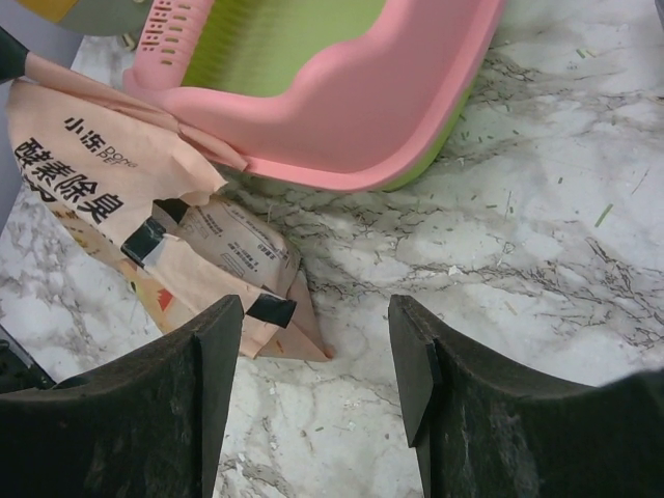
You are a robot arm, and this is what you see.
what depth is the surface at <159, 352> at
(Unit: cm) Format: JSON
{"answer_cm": 9.2}
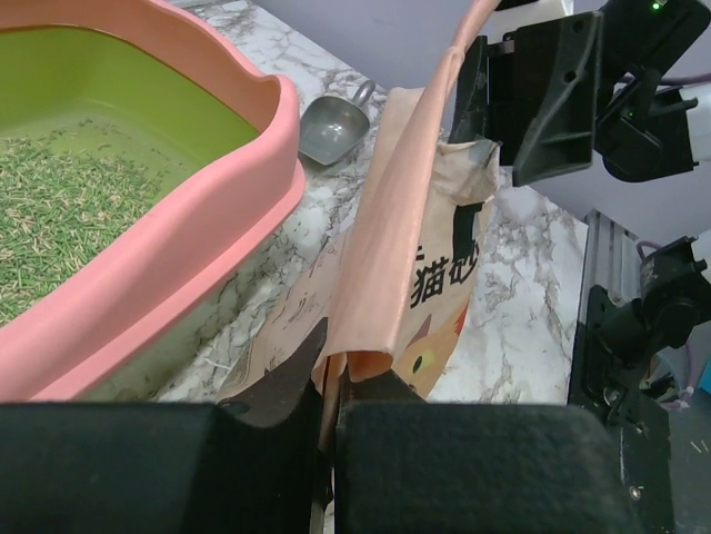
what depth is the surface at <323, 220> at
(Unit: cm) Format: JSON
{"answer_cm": 48.0}
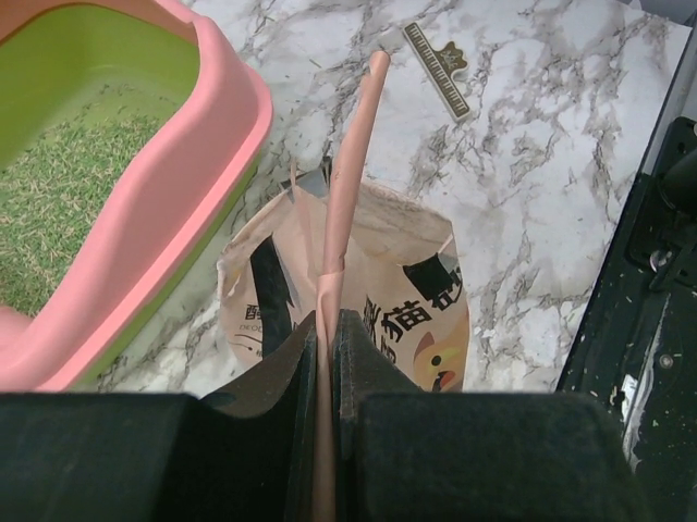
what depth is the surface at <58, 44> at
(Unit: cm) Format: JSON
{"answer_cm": 43.3}
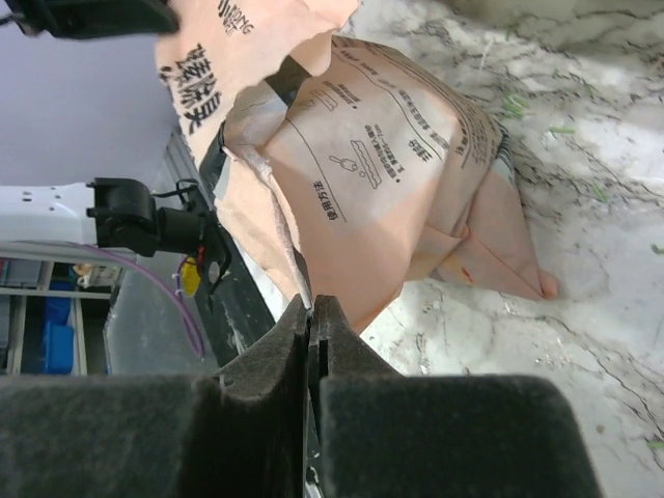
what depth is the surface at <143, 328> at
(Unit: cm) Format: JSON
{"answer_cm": 77.8}
